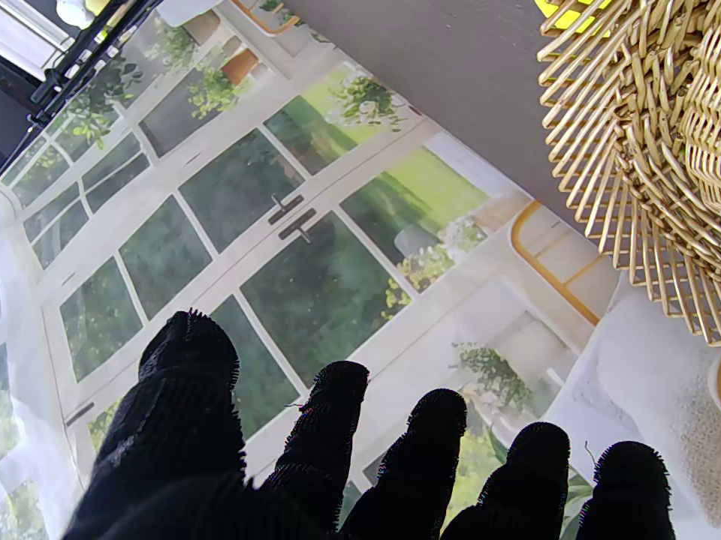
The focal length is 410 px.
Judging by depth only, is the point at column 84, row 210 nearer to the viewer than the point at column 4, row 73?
yep

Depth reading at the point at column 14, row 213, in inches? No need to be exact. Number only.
41

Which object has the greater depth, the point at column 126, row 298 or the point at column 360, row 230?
point at column 126, row 298

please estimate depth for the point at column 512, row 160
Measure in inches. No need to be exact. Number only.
21

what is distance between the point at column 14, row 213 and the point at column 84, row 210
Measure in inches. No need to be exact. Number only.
10

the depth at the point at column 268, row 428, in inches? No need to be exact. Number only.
22

